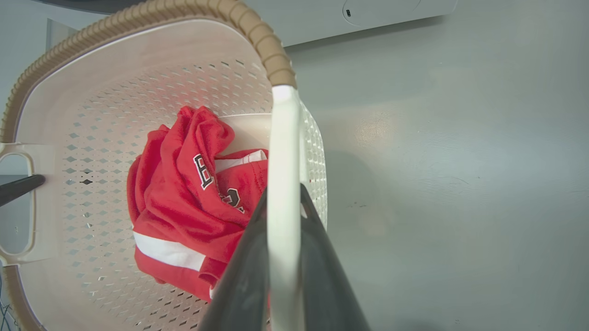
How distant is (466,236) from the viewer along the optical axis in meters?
0.34

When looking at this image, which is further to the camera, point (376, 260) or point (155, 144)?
point (376, 260)

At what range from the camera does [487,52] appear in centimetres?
32.0

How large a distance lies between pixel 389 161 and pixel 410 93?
0.371 feet

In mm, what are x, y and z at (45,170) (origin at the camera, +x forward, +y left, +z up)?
(223, 256, -7)

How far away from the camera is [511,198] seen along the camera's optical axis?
1.091 feet

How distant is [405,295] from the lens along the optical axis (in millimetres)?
354

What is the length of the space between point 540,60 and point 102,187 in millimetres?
633

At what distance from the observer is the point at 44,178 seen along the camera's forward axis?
0.733ft

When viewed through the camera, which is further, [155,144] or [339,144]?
[339,144]

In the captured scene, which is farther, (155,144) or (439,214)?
(439,214)

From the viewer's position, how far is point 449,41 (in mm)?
338

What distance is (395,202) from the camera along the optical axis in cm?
36.3

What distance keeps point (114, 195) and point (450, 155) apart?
0.48 m

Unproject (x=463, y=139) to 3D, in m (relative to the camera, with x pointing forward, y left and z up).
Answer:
(0.342, -0.262, 0.038)

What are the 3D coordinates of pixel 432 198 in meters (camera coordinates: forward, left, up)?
(0.355, -0.222, -0.054)

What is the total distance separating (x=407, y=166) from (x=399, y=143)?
1.54 inches

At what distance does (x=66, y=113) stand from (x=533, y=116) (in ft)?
1.93

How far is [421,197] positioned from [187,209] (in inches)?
13.33

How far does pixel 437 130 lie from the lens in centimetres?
35.2

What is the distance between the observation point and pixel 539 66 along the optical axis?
0.32m
